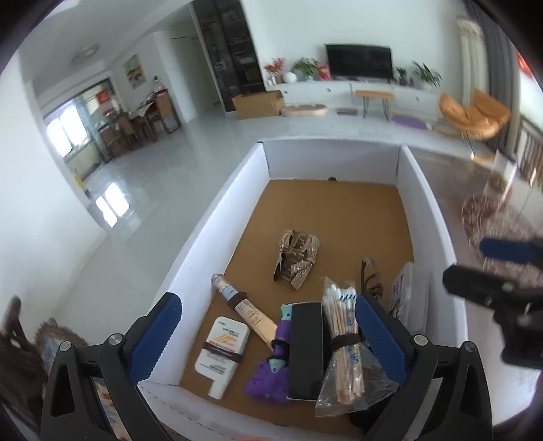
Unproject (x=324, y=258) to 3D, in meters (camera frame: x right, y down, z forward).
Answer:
(0.089, 0.035, 0.312)

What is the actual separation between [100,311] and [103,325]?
145 mm

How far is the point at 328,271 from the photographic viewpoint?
0.971 ft

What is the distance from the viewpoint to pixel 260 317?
9.93 inches

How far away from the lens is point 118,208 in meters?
1.960

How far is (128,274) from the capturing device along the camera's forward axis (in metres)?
1.285

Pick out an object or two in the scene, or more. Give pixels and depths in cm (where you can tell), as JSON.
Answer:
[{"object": "black case", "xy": [305, 349]}, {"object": "purple toy", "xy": [275, 366], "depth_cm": 19.0}, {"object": "white bottle", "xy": [222, 349], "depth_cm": 23.5}, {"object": "tube", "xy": [243, 307], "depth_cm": 26.7}, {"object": "glittery bow hair clip", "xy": [297, 259], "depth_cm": 30.8}, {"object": "white box", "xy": [217, 216], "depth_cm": 31.0}]

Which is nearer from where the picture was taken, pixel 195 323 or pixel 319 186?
pixel 195 323

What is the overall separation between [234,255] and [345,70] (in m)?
2.954

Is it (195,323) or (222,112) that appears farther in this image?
(222,112)

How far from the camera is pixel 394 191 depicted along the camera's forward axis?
14.67 inches

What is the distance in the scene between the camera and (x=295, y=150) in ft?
1.339

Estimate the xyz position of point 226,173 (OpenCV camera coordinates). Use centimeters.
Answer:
(-34.8, -55.3, 177.4)

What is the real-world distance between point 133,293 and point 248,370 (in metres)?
1.297

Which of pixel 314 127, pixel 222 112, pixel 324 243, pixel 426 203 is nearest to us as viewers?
pixel 426 203

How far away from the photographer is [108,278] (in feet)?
4.298

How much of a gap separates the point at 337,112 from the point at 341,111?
0.074 metres

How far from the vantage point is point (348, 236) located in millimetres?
329
